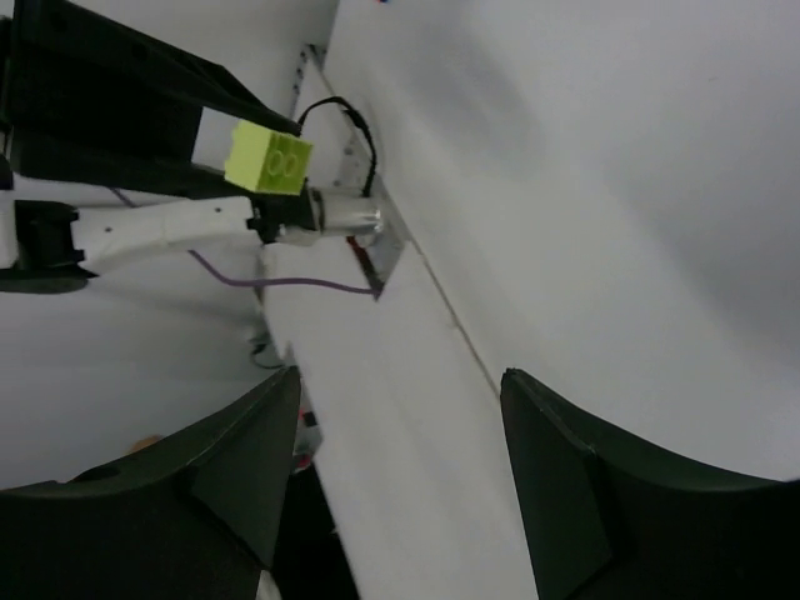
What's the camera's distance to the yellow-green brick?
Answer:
0.251 m.
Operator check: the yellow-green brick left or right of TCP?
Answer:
Left.
